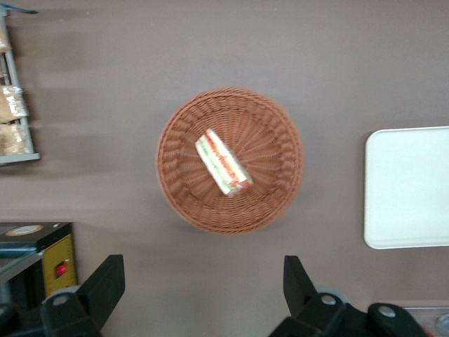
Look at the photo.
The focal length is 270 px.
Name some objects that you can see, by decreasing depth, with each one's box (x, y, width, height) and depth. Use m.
1. white tray: [364, 126, 85, 123]; 0.597 m
2. brown wicker basket: [156, 87, 148, 147]; 0.576 m
3. plastic-wrapped bread: [0, 124, 31, 31]; 0.561 m
4. plastic-wrapped bread: [0, 86, 28, 37]; 0.550 m
5. black and yellow machine: [0, 223, 77, 87]; 0.503 m
6. plastic-wrapped bread: [195, 129, 58, 68]; 0.488 m

